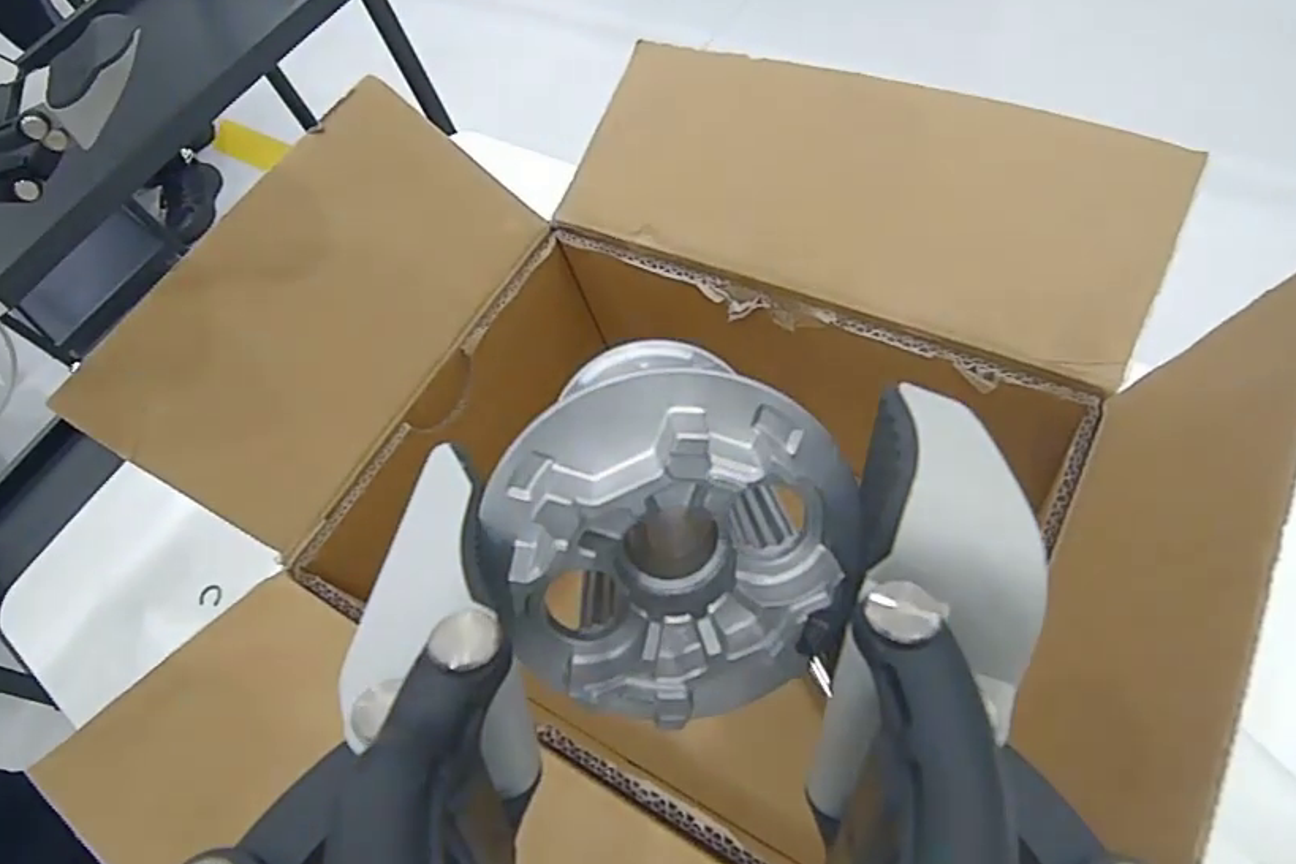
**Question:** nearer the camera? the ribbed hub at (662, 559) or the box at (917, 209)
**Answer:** the ribbed hub

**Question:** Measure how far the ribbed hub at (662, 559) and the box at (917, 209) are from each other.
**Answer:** approximately 295 millimetres

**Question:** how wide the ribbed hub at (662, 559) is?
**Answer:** approximately 48 millimetres

